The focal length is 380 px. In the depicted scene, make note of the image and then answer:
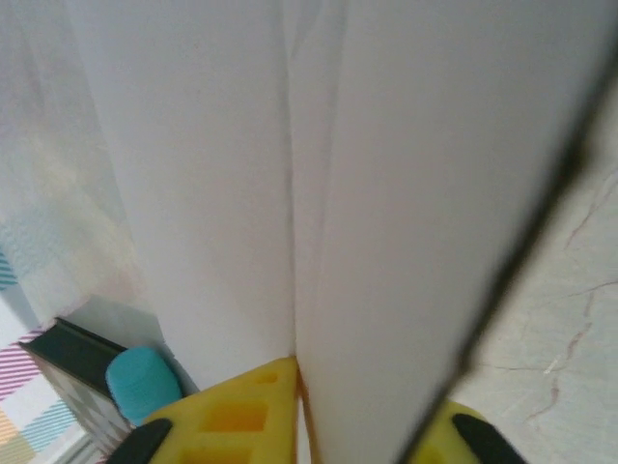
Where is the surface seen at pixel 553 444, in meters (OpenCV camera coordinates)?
(0.095, 0.081, 0.144)

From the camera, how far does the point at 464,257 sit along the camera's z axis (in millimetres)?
127

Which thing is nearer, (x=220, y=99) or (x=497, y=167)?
(x=497, y=167)

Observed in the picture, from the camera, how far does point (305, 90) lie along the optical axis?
12.8 centimetres

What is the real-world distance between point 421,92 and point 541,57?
0.03 meters

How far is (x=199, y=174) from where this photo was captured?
174mm

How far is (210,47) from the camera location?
138 millimetres

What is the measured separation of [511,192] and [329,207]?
0.195 feet

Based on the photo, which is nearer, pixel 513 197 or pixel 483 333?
pixel 513 197

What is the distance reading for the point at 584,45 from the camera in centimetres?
8.9

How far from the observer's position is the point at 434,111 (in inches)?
4.32

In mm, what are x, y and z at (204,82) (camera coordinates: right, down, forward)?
(-39, -59, 148)

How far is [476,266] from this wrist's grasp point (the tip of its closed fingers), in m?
0.07

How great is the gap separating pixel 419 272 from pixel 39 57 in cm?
21.4

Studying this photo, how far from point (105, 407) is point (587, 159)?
386 mm

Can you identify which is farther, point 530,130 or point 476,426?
point 530,130

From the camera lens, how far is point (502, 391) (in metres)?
0.14

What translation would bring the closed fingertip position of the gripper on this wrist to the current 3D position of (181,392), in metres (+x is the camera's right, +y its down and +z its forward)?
(-0.104, 0.098, 0.221)

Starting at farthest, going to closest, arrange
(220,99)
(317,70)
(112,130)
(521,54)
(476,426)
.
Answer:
(112,130) → (220,99) → (317,70) → (521,54) → (476,426)

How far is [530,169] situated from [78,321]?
425 millimetres

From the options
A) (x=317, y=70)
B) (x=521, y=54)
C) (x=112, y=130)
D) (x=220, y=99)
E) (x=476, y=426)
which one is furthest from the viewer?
(x=112, y=130)

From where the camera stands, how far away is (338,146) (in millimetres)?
130

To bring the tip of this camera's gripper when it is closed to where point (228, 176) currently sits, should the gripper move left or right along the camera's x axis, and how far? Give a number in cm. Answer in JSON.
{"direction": "left", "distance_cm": 3.4}

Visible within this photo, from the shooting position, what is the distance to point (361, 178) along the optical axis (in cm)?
13.0

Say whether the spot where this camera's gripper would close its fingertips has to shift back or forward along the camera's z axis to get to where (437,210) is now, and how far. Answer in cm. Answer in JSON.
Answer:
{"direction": "forward", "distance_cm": 3.0}

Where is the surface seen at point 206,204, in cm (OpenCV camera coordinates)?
(-4.7, -1.4, 18.2)
